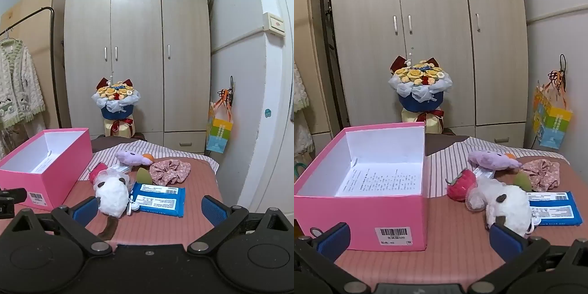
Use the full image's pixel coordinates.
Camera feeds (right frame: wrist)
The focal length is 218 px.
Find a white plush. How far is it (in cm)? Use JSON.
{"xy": [505, 206], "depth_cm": 30.4}
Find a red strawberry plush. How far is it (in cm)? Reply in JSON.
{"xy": [463, 185], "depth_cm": 40.5}
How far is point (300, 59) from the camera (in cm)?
103.3
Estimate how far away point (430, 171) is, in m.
0.533
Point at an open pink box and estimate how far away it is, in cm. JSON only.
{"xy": [359, 209], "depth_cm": 28.1}
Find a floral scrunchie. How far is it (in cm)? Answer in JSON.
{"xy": [543, 173], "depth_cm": 43.4}
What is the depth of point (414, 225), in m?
0.292
